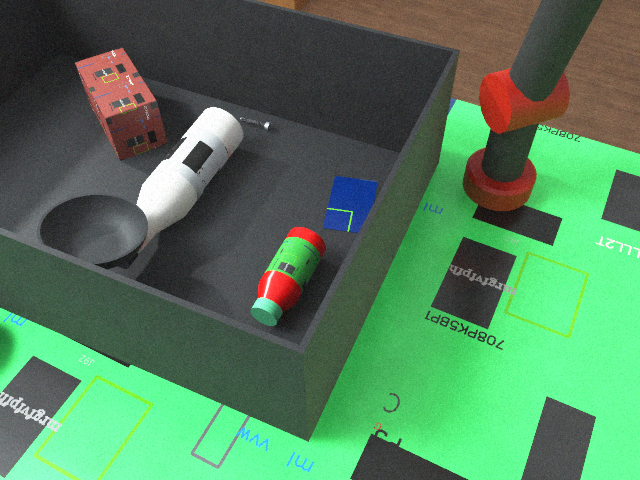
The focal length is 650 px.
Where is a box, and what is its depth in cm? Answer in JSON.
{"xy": [122, 103], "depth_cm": 79.2}
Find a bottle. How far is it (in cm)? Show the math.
Pixel: (287, 274)
Endpoints: (260, 321), (313, 232)
Apparent size = sqrt((313 - 260)^2 + (321 - 232)^2) = 104 px
Real size ≈ 11.2 cm
Depth = focal length * real size / apparent size = 650 * 11.2 / 104 = 70.0 cm
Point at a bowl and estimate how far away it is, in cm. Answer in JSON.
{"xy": [95, 228], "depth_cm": 69.7}
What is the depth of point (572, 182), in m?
0.805
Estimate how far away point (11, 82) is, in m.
0.908
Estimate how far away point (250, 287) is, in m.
0.708
